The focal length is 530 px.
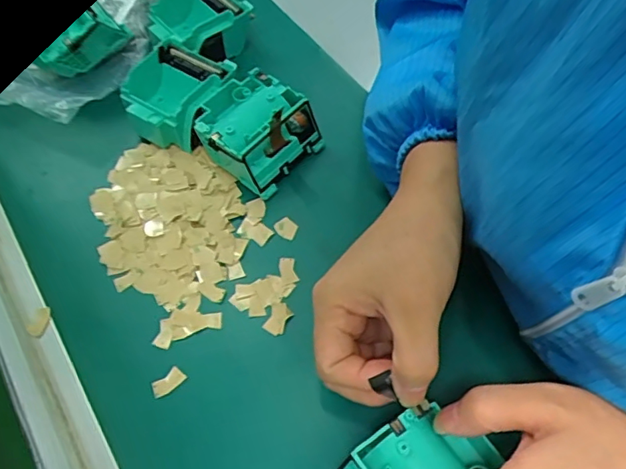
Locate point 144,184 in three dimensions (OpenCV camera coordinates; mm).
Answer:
(-128, -38, 398)

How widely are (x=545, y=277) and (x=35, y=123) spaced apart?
1.269ft

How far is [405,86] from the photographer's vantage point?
1.047 ft

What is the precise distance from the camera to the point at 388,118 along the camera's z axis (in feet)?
1.076

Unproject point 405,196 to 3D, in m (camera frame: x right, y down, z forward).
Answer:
(0.053, -0.022, 0.305)

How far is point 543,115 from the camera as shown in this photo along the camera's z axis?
0.228 m

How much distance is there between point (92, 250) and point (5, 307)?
0.066 meters

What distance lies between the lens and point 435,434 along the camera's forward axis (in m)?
0.273

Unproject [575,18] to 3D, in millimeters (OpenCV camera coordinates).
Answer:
(105, -87, 211)

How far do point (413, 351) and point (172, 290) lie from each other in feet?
0.583

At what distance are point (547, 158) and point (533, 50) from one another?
1.88 inches

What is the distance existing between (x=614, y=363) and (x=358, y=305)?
0.388 feet

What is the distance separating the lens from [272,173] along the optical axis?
0.393 meters

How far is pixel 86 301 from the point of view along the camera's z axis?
1.175ft

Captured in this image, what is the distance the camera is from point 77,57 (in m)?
0.427

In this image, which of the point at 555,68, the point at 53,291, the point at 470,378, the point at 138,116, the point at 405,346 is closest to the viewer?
the point at 555,68

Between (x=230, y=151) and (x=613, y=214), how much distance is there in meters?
0.243

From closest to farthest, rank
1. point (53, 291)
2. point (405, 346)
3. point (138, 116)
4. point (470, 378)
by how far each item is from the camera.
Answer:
point (405, 346) → point (470, 378) → point (53, 291) → point (138, 116)

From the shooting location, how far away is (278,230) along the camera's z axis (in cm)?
38.2

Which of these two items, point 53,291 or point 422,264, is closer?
point 422,264

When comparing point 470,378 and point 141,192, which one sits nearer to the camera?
point 470,378

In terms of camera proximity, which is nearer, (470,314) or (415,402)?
(415,402)

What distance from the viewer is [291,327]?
345 mm
